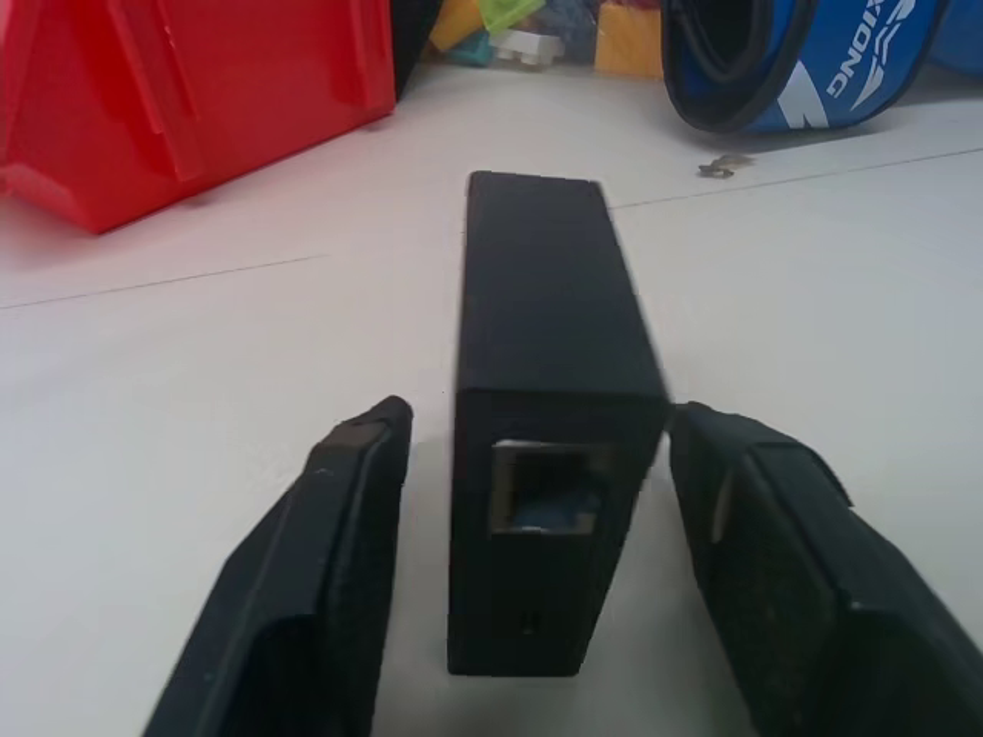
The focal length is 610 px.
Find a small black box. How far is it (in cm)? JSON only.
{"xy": [561, 399], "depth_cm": 6.0}
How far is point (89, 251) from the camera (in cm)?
21.2
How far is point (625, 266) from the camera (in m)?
0.079
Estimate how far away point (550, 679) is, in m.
0.087
